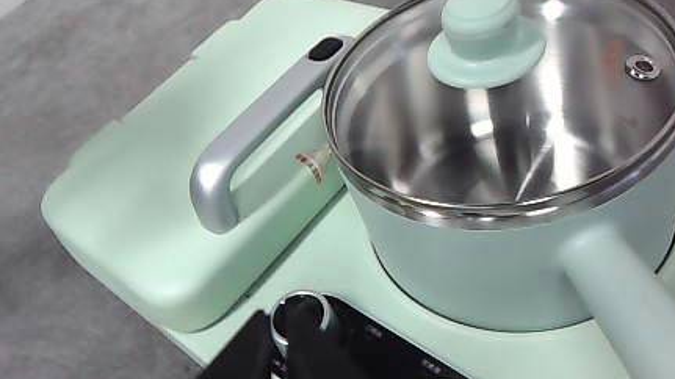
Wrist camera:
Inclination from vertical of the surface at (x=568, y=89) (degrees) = 57
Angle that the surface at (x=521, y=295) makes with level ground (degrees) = 89
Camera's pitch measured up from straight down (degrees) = 44
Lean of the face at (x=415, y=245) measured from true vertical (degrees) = 1
